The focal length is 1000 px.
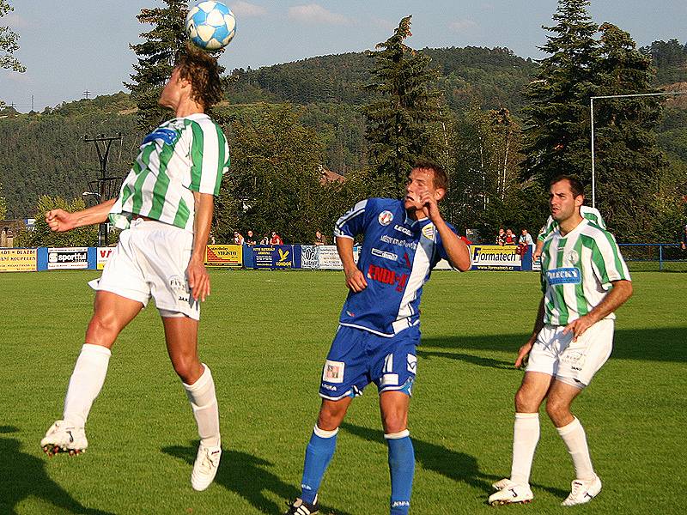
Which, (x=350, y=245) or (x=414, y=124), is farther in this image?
(x=414, y=124)

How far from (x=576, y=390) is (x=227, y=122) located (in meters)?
66.6

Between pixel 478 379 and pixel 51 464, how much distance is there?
19.4 feet

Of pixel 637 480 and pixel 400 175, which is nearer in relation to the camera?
pixel 637 480

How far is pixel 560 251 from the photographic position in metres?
6.89

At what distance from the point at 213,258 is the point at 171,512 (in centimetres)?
4213

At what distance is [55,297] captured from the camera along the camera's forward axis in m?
26.2

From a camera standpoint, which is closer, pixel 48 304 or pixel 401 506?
pixel 401 506

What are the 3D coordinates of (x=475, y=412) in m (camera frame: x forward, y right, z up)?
(9.64, 1.27, -1.50)

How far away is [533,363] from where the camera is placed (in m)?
6.86

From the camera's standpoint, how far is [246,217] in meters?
75.1

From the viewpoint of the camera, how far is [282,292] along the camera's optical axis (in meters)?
28.6

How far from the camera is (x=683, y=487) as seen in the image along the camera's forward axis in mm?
6801

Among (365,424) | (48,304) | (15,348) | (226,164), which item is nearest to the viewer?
(226,164)

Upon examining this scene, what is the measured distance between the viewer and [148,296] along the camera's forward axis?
5.46 m

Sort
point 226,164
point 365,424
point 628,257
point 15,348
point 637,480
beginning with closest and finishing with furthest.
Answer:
1. point 226,164
2. point 637,480
3. point 365,424
4. point 15,348
5. point 628,257

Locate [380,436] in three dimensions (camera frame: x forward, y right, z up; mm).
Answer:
(8469, 317, -1519)

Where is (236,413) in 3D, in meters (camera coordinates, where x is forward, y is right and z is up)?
(9.45, -1.01, -1.48)

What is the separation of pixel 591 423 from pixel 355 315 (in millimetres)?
4014

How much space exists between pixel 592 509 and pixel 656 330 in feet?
40.1

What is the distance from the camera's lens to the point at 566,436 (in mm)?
6727

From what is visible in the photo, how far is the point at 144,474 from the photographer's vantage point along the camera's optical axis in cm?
702

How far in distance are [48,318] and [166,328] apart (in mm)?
15317
